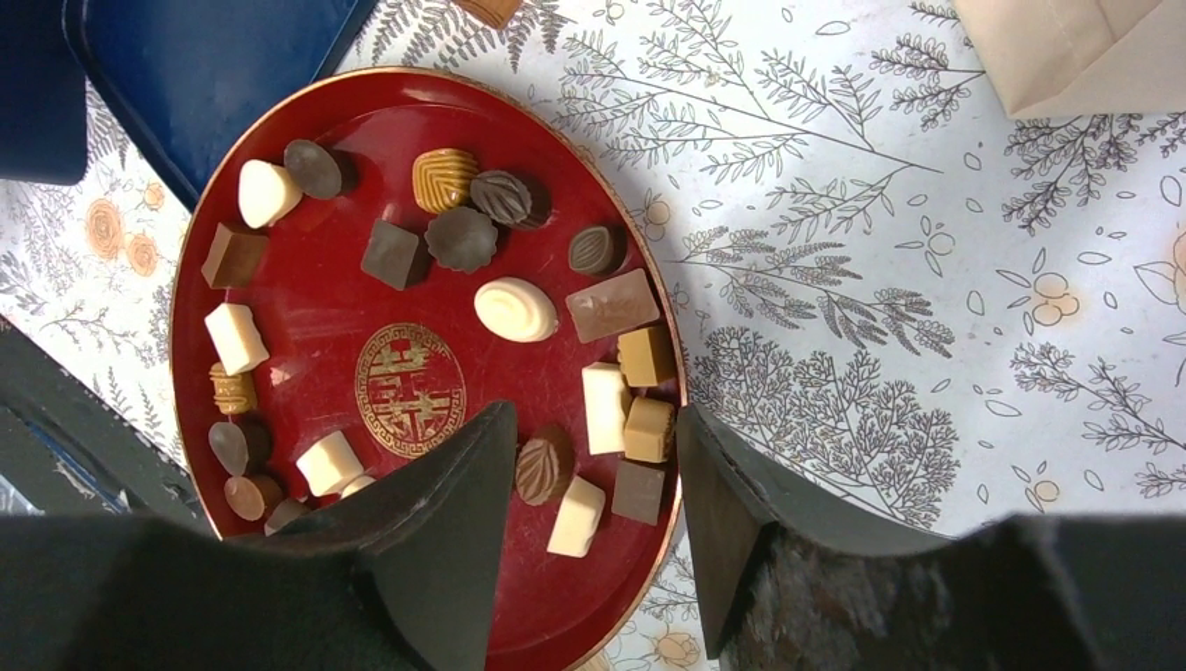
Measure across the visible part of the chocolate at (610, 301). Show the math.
Actual size: about 2.1 cm
Opposite edges: (603, 281), (620, 331)
Size in pixels = sqrt((620 - 603)^2 + (331 - 281)^2) = 53 px
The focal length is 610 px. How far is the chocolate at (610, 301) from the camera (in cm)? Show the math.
Distance from the camera = focal length * actual size / size in pixels = 610 * 2.1 / 53 = 24.2 cm
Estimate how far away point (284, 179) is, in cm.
30.4
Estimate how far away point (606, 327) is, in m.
0.246
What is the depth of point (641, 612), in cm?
27.7
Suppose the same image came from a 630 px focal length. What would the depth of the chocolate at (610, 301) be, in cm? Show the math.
Distance from the camera = focal length * actual size / size in pixels = 630 * 2.1 / 53 = 25.0 cm
